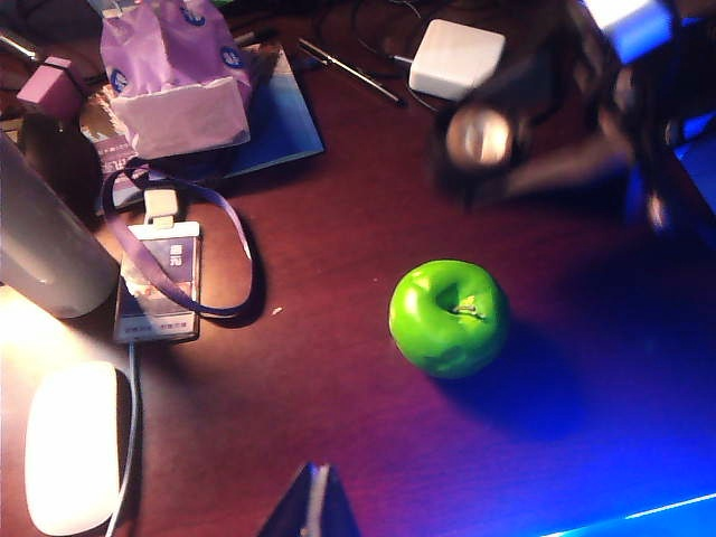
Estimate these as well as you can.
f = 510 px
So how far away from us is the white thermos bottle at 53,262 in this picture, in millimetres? Approximately 347 mm.
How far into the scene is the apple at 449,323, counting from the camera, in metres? Its depth is about 0.310 m.
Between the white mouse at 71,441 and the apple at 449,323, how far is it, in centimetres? It's about 26.4 cm.
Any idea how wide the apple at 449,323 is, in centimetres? About 7.6 cm, judging by the image.
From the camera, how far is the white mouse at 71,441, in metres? Somewhere near 0.342 m.
